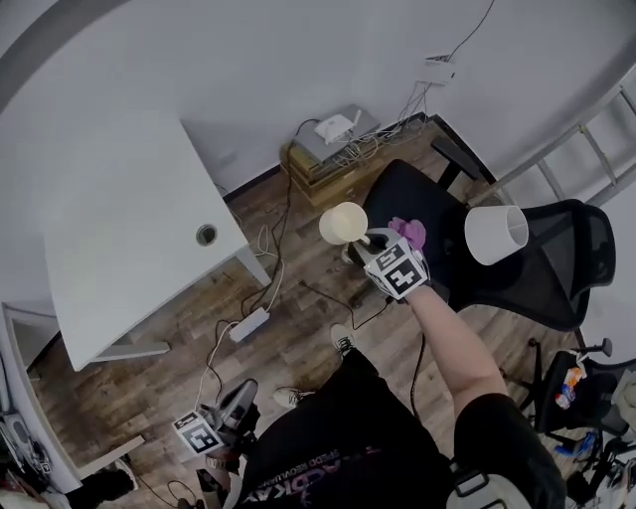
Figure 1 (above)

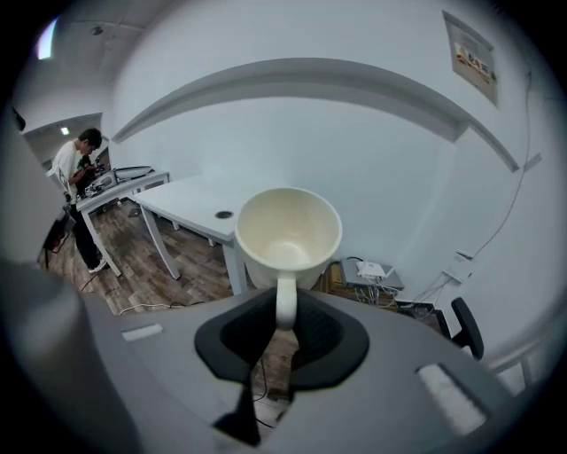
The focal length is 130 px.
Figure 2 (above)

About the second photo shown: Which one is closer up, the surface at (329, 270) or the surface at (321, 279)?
the surface at (329, 270)
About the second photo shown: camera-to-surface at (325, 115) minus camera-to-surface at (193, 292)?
-26.0 cm
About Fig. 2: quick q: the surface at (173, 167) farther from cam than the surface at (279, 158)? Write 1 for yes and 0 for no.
1
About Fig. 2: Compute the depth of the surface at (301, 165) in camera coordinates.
74.4 cm
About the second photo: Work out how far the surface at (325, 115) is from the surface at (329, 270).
95.2 cm
